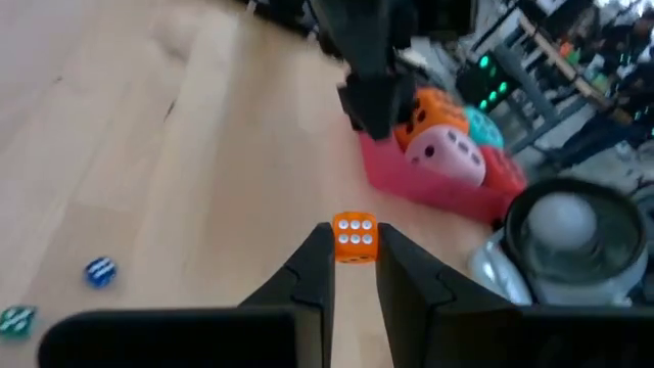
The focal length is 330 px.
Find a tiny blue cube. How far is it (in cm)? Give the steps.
Pixel: (100, 270)
Edge pixels: (89, 283), (111, 261)
Size in the image = sqrt((111 - 89)^2 + (283 - 261)^2) = 31 px
Physical size ≈ 1.9 cm
Depth = focal length * physical size / size in the image = 330 * 1.9 / 31 = 20.2 cm
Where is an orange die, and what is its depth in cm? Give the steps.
Pixel: (355, 224)
Edge pixels: (355, 212), (355, 262)
Size in the image = 262 - 212 = 50 px
Physical size ≈ 1.5 cm
Depth = focal length * physical size / size in the image = 330 * 1.5 / 50 = 9.9 cm
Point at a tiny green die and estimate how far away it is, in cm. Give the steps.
Pixel: (16, 317)
Edge pixels: (18, 306), (18, 337)
Size in the image = 337 - 306 = 31 px
Physical size ≈ 1.6 cm
Depth = focal length * physical size / size in the image = 330 * 1.6 / 31 = 17.0 cm
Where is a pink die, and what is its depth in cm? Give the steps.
Pixel: (441, 149)
Edge pixels: (413, 138), (485, 164)
Size in the image = sqrt((485 - 413)^2 + (164 - 138)^2) = 77 px
Physical size ≈ 9.7 cm
Depth = focal length * physical size / size in the image = 330 * 9.7 / 77 = 41.6 cm
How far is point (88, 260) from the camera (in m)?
0.216
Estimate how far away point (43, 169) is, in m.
0.233
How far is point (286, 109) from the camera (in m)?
0.421
